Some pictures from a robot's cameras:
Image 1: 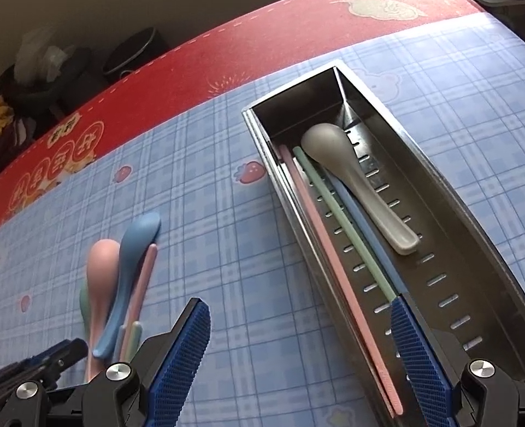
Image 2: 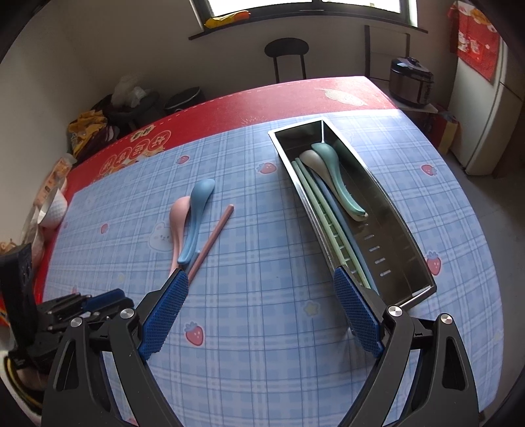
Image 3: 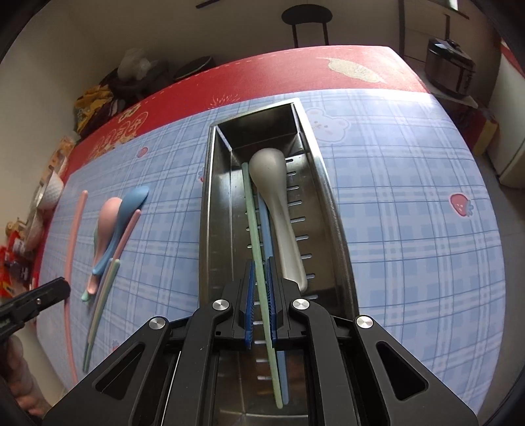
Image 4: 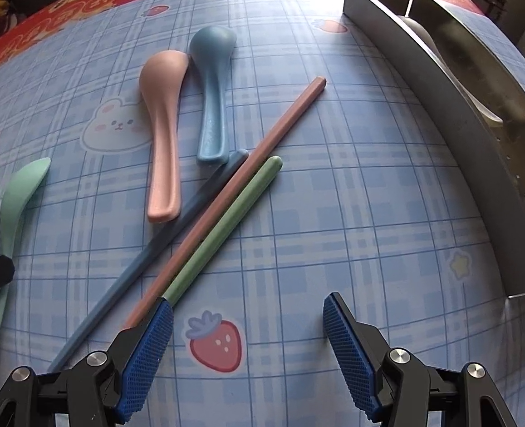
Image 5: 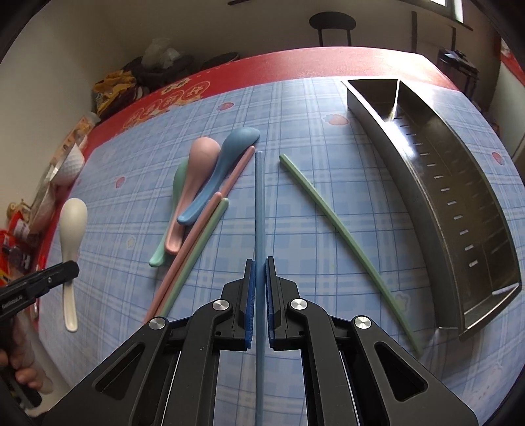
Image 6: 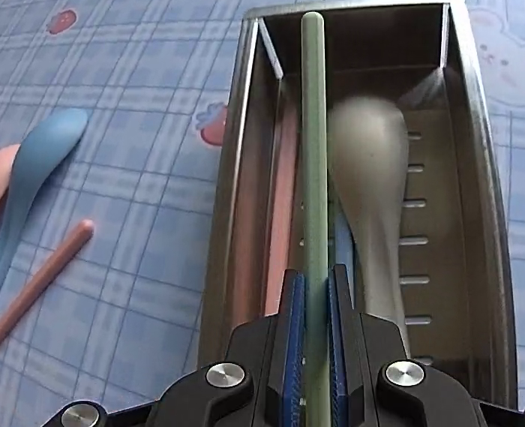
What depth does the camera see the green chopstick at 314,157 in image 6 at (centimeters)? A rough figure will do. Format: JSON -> {"result_cm": 13}
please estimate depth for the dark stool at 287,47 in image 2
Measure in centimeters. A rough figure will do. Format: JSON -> {"result_cm": 79}
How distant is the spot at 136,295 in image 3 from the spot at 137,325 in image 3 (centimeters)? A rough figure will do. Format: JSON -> {"result_cm": 4}
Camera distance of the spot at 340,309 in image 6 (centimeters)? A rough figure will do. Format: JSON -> {"result_cm": 10}
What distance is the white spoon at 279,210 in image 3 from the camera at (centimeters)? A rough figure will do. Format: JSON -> {"result_cm": 16}
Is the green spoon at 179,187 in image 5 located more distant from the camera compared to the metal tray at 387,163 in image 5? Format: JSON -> {"result": true}
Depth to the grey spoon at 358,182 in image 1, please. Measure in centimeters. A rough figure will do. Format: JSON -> {"result_cm": 23}
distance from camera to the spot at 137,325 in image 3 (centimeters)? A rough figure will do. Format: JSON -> {"result_cm": 17}
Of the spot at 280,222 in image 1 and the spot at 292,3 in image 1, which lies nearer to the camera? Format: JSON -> {"result": "spot at 280,222 in image 1"}
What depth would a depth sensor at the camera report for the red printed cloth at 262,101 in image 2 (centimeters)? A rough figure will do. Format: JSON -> {"result_cm": 42}
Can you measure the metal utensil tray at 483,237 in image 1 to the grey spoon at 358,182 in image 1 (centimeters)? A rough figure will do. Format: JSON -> {"result_cm": 10}
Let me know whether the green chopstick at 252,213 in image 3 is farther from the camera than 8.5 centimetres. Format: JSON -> {"result": true}
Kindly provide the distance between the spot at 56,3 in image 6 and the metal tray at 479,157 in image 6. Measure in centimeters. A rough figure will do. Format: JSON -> {"result_cm": 33}
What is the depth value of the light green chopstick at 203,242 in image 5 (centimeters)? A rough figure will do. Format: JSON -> {"result_cm": 18}
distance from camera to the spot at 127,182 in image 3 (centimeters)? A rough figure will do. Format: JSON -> {"result_cm": 28}
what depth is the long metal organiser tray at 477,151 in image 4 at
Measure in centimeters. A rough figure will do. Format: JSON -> {"result_cm": 12}
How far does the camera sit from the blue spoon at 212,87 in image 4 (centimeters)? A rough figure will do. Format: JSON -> {"result_cm": 16}
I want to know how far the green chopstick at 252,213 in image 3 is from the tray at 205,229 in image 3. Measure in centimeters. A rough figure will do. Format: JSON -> {"result_cm": 5}
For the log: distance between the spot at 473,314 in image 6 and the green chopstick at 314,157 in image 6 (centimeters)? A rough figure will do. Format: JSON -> {"result_cm": 8}
